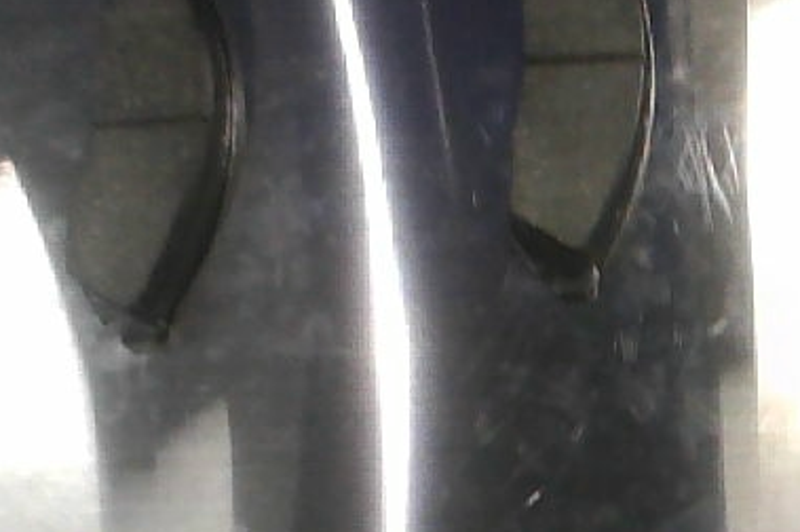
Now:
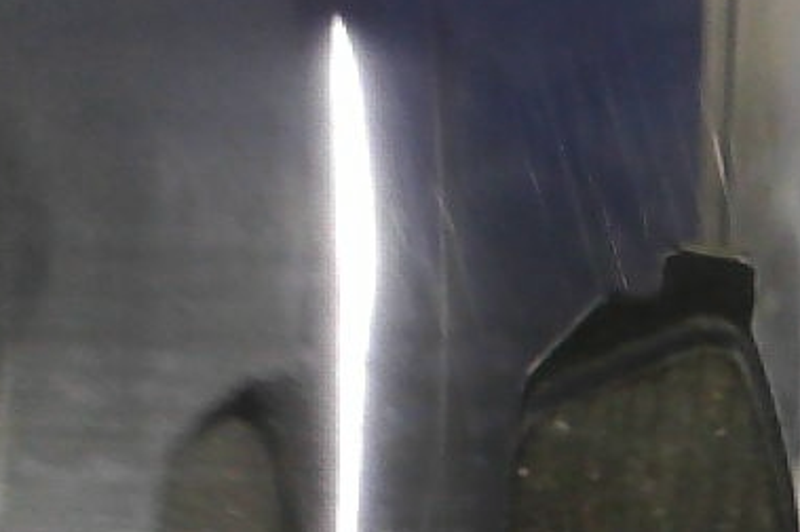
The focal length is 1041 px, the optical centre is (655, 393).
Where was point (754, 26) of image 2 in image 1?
out of view
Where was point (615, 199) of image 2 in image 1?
out of view
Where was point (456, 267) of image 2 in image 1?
out of view
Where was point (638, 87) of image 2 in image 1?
out of view
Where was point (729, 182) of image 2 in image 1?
out of view
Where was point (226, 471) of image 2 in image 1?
[156, 12]
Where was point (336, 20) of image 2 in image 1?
out of view
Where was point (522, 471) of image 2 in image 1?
moved
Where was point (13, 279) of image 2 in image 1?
out of view
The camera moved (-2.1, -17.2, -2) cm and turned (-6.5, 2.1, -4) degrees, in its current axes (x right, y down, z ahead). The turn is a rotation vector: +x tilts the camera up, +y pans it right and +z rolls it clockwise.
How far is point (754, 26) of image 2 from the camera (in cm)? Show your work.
In image 1: out of view, so can't triangulate
Depth by eye ≈ 31.6 cm
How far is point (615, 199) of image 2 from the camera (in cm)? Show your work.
In image 1: out of view, so can't triangulate
Depth by eye ≈ 31.2 cm
